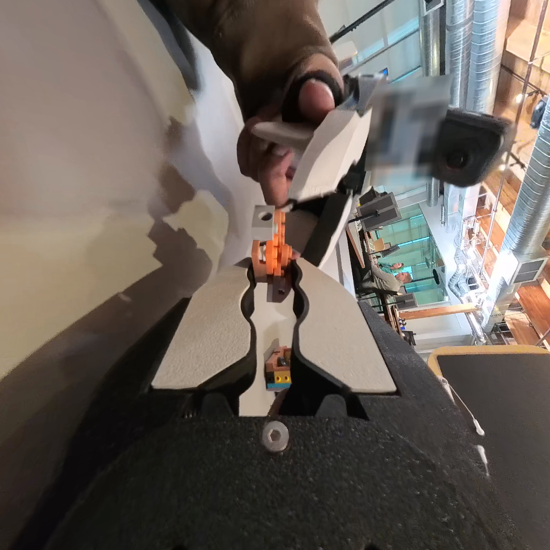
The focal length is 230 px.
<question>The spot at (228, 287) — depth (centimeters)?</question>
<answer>10.1 centimeters</answer>
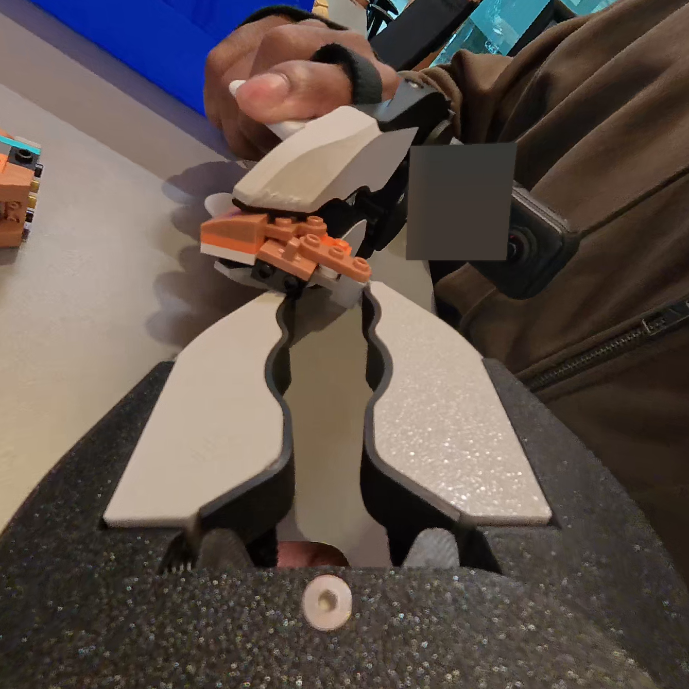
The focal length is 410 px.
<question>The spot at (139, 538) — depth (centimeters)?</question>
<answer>6.2 centimeters</answer>
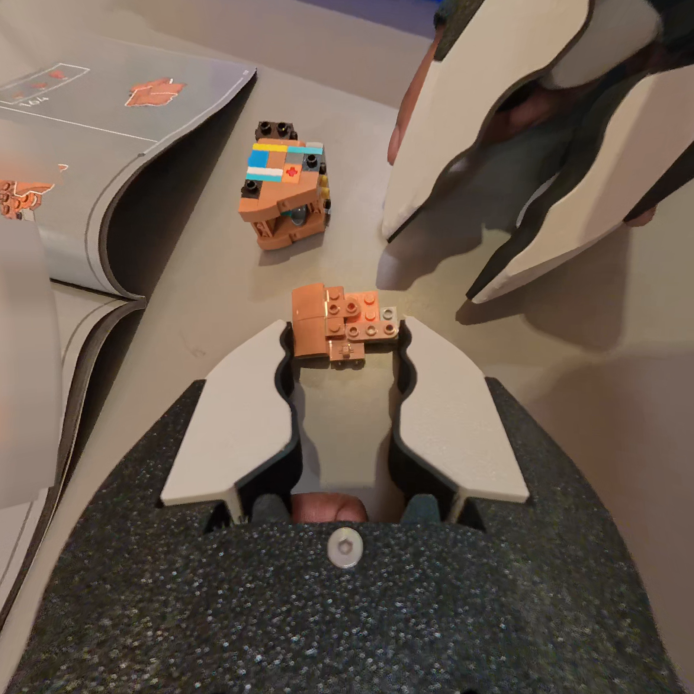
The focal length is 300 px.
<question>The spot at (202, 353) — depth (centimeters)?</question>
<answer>15.0 centimeters</answer>
